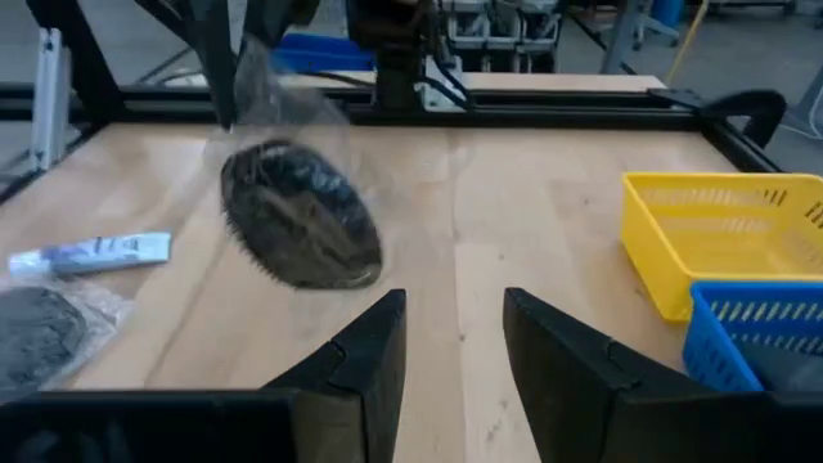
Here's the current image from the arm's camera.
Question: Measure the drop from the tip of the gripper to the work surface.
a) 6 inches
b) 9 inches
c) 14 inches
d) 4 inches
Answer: a

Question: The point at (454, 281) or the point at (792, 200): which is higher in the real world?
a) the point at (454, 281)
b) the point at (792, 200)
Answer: b

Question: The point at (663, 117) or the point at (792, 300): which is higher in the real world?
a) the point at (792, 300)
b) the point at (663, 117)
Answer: a

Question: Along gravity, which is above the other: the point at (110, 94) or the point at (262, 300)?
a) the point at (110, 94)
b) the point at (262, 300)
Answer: a

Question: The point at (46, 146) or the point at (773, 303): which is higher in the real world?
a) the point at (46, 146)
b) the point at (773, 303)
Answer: b

